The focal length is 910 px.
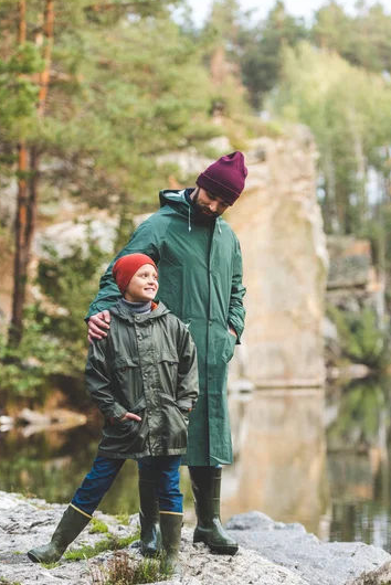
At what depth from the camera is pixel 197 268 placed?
15.1 feet

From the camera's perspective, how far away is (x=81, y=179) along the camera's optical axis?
58.9 ft

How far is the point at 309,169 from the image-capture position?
32.7 meters

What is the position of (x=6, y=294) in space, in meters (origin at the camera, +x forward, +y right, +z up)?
(22.94, -4.78, -0.04)

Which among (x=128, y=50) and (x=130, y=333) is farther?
(x=128, y=50)

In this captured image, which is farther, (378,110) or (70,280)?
(378,110)

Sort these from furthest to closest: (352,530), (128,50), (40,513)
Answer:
(128,50), (352,530), (40,513)

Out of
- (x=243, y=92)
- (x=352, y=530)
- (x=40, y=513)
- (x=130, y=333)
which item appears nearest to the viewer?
(x=130, y=333)

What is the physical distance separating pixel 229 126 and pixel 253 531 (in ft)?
81.3

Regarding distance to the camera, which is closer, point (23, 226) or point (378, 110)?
point (23, 226)

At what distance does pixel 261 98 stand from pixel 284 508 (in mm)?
49884

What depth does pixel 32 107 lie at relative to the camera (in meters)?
13.2

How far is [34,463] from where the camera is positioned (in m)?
11.7

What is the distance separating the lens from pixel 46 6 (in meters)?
17.2

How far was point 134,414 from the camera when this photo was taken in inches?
161

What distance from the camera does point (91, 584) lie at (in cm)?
406

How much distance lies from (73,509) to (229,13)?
5485 centimetres

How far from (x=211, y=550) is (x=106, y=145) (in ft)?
40.6

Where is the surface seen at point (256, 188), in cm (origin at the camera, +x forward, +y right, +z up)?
(3025, 203, 346)

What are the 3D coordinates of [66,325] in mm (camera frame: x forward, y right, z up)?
(18097, -2561, -648)

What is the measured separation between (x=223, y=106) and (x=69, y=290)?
13652 millimetres

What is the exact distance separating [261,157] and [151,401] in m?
26.4

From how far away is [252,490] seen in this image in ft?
32.3
